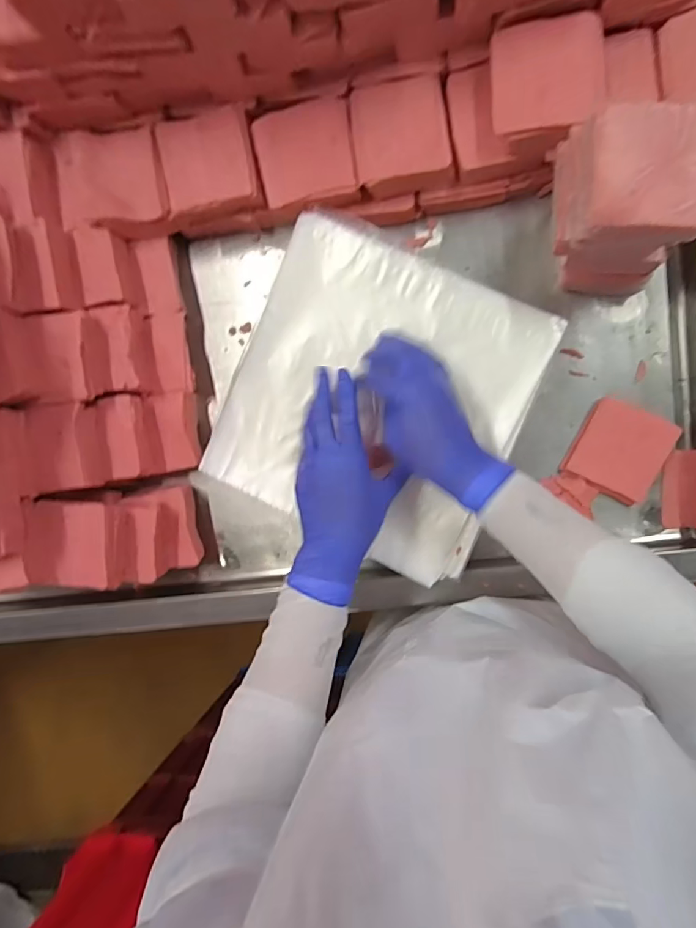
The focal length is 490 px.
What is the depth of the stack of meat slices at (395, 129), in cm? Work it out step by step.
Edge pixels: (391, 80), (409, 193)
Actual span ≈ 11.5 cm
Span in pixels = √((409 − 391)² + (193 − 80)²) = 114 px
Depth = focal length × actual span ÷ span in pixels = 490 × 11.5 ÷ 114 = 49.4 cm
